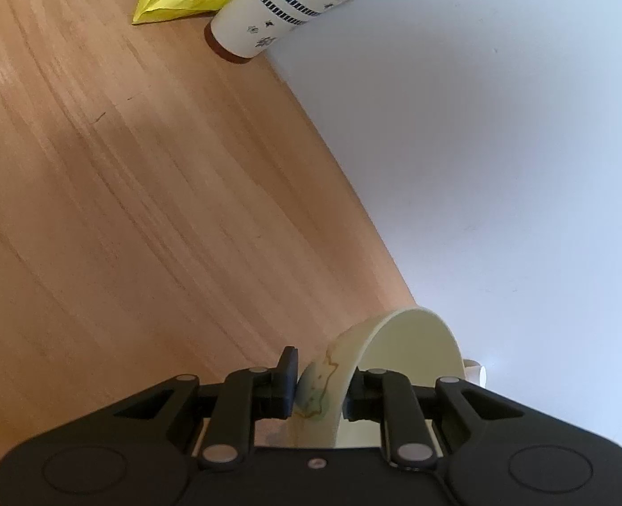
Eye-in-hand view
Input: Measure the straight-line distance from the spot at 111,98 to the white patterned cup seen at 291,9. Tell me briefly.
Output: Straight line: 182 mm.
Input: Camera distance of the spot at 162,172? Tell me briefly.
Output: Roughly 249 mm from the viewpoint.
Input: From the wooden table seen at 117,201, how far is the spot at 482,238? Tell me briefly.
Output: Somewhere around 433 mm.
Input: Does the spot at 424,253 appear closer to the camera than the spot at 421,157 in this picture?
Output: No.
